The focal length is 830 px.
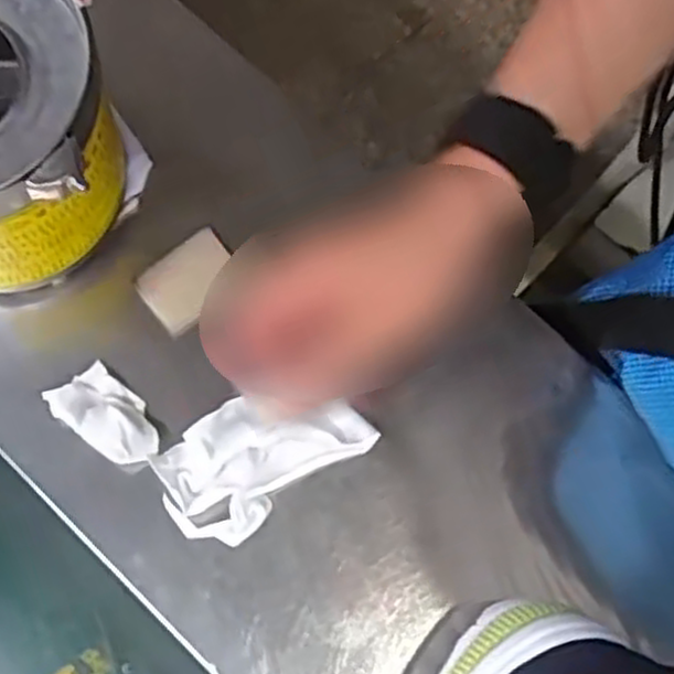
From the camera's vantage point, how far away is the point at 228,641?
41.3cm

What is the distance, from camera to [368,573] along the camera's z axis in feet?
1.436

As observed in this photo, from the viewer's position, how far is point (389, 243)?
33.5 cm

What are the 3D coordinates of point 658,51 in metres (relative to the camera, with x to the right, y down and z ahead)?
(0.126, -0.113, 0.355)

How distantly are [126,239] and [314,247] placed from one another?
181 millimetres

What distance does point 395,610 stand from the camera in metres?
0.432

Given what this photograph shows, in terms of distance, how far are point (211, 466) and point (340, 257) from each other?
5.74 inches

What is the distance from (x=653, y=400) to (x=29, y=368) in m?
0.332

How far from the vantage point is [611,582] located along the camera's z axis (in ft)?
1.741

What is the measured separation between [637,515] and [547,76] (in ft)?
0.885

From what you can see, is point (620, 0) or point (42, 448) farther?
point (42, 448)

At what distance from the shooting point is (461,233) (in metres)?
0.337

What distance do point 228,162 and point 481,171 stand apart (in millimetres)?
221

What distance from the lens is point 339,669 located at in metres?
0.417

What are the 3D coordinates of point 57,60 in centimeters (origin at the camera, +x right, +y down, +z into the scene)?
(-13.2, -12.9, 39.0)

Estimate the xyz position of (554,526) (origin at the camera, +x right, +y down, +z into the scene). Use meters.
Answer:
(0.143, 0.129, 0.560)

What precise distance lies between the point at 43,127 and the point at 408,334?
0.192 m

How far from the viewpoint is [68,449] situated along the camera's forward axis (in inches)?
16.87

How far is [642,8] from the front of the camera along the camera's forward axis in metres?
0.349

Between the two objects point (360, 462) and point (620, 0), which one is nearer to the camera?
point (620, 0)
